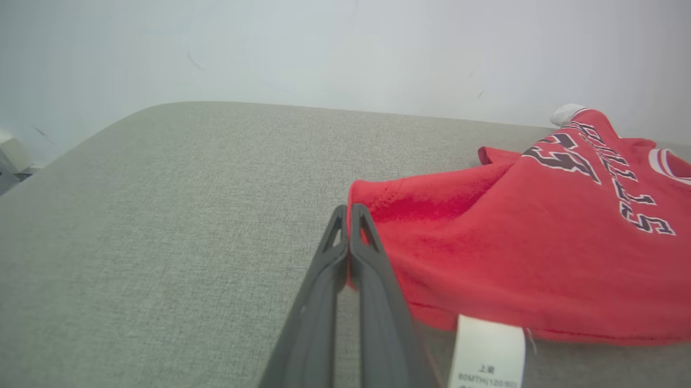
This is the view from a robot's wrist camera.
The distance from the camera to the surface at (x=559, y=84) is 520 mm.
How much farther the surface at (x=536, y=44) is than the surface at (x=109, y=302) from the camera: 334 mm.
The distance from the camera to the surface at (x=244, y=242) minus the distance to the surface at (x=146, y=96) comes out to -383 mm.
